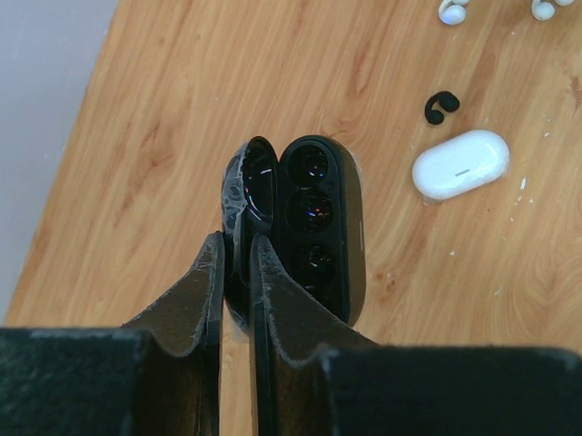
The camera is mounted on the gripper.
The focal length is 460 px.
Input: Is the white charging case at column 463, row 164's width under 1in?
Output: no
